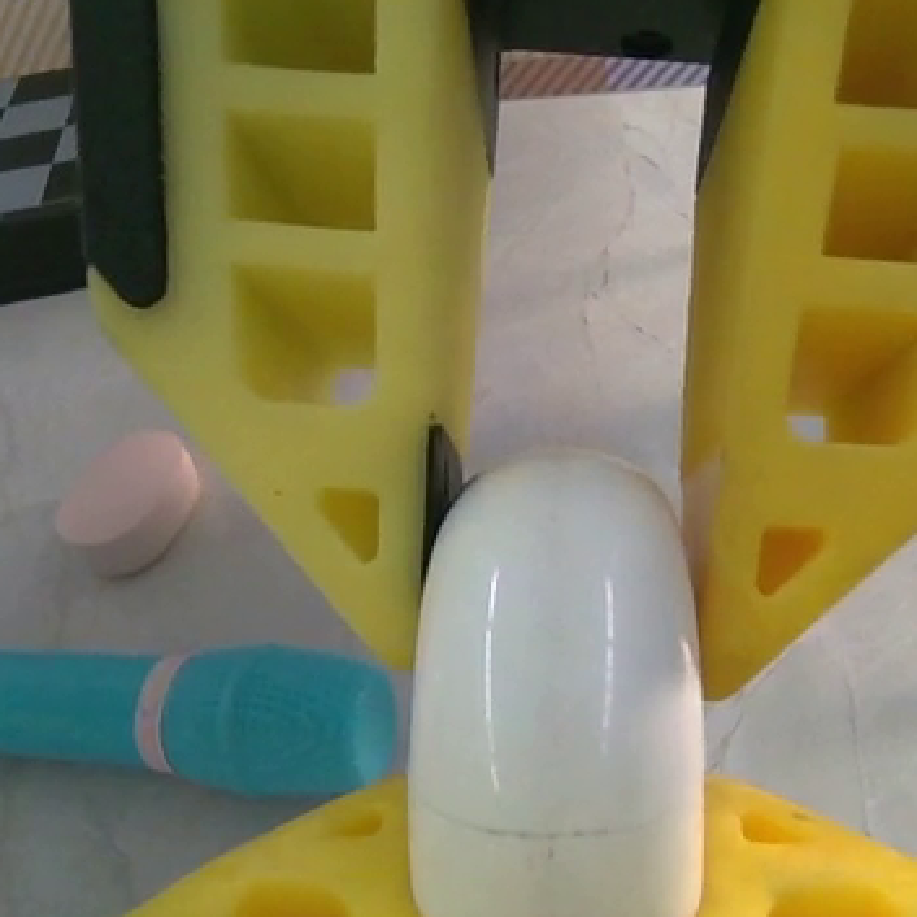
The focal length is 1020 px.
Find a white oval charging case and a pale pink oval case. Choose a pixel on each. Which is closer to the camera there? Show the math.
White oval charging case: at (549, 723), depth ≈ 6.2 cm
Pale pink oval case: at (131, 502), depth ≈ 38.1 cm
Compare the depths: 6.2 < 38.1
Closer to the camera: white oval charging case
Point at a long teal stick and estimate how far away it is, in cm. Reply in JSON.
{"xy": [55, 710], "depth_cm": 31.2}
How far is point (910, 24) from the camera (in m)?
0.074
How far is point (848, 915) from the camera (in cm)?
6.9
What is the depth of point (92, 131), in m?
0.071
